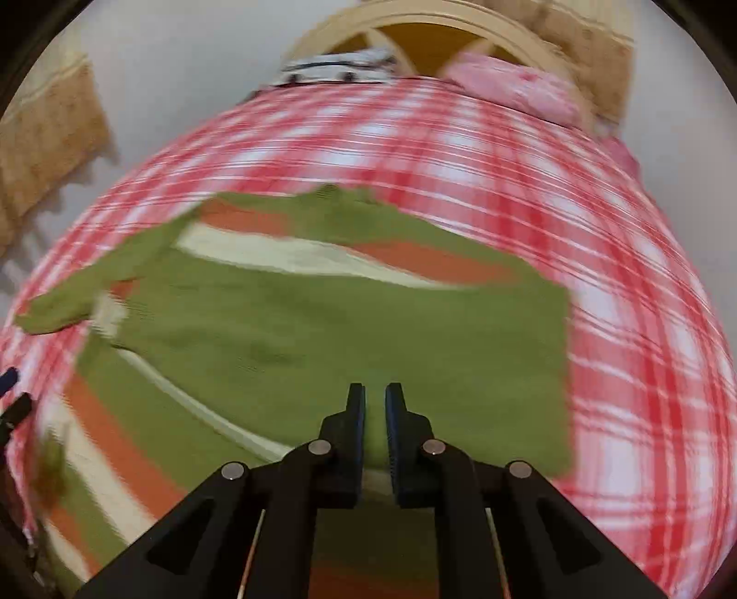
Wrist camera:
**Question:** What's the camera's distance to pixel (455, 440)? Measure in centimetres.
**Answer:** 13.6 centimeters

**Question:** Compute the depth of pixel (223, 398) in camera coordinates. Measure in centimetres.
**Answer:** 15.1 centimeters

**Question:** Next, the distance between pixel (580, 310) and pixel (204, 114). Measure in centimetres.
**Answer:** 232.1 centimeters

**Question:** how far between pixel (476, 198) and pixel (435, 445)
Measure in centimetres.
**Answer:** 31.1 centimeters

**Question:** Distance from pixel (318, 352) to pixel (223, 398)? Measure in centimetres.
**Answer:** 6.7 centimeters

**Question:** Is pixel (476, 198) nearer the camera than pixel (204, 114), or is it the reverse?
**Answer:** Pixel (476, 198)

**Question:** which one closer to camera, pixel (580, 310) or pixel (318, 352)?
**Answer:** Pixel (318, 352)

